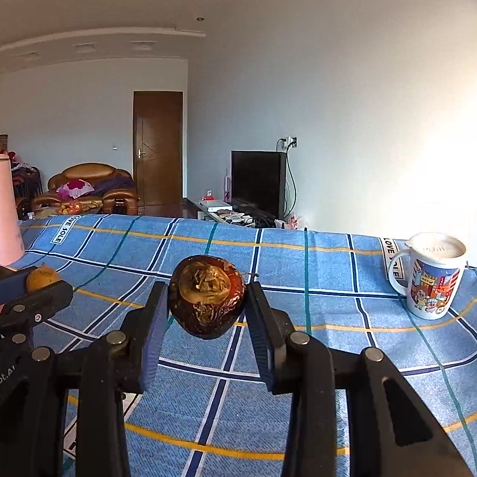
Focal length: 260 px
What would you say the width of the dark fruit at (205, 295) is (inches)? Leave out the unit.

1.4

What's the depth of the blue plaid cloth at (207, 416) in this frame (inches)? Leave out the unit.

6.1

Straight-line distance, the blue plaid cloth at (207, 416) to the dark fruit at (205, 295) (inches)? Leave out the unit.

4.9

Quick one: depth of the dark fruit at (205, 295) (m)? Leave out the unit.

0.109

